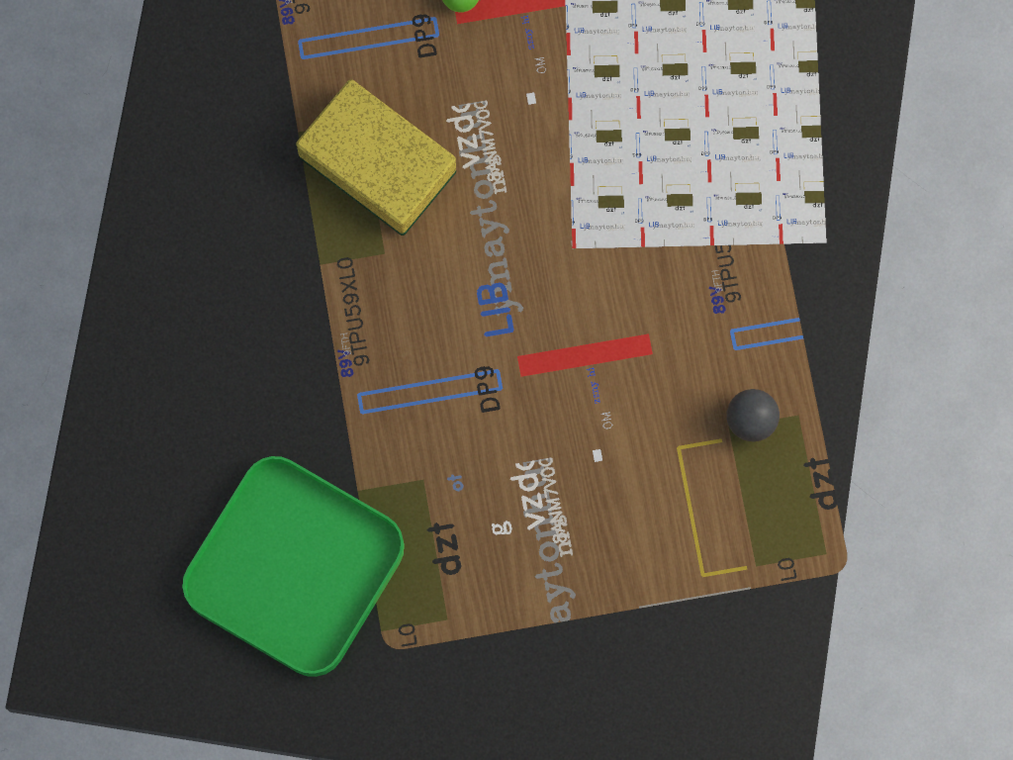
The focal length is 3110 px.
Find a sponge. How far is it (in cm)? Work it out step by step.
Pixel: (376, 157)
Opposite edges: (320, 114), (432, 199)
Size in the image = √((432 - 320)² + (199 - 114)²) = 141 px
Real size ≈ 11.7 cm
Distance from the camera = focal length · real size / size in the image = 3110 · 11.7 / 141 = 258.1 cm
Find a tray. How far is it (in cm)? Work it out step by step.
Pixel: (293, 566)
Opposite edges: (247, 642), (339, 488)
Size in the image = √((339 - 247)² + (642 - 488)²) = 179 px
Real size ≈ 14.4 cm
Distance from the camera = focal length · real size / size in the image = 3110 · 14.4 / 179 = 250.2 cm
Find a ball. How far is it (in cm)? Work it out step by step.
Pixel: (753, 415)
Opposite edges: (726, 415), (779, 415)
Size in the image = 779 - 726 = 53 px
Real size ≈ 4.2 cm
Distance from the camera = focal length · real size / size in the image = 3110 · 4.2 / 53 = 246.5 cm
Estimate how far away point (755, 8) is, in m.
2.621
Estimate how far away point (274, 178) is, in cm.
258.9
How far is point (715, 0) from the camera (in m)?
2.623
